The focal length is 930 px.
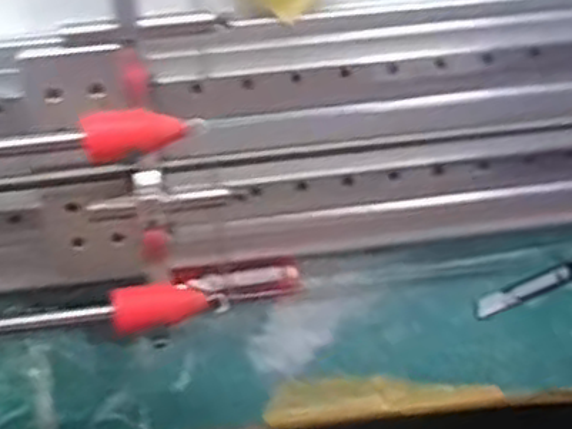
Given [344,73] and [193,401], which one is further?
[193,401]

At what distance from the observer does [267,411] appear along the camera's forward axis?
0.52 metres

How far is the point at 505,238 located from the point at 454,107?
11.5 centimetres

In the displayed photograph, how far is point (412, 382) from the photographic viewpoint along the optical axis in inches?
20.93

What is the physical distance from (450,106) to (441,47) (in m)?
0.03

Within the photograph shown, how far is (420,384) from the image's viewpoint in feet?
1.74

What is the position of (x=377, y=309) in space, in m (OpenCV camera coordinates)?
(0.052, 0.055, 0.542)

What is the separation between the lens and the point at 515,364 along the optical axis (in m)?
0.53

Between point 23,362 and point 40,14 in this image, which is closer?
point 40,14

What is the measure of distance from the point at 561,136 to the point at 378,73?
107 mm

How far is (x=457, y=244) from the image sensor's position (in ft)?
1.86

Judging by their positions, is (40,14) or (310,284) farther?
(310,284)

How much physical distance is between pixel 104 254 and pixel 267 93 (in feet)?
0.38

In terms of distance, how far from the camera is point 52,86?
433 millimetres

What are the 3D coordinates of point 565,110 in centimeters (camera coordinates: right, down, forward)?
(14.7, -5.5, 49.7)

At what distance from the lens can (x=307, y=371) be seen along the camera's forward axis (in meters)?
0.53

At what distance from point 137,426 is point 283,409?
0.264 ft

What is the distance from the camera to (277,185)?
490mm

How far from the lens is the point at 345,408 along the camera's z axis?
526mm

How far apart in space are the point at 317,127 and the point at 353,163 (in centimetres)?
2.8

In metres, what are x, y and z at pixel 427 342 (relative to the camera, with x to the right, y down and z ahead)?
(0.080, 0.073, 0.536)
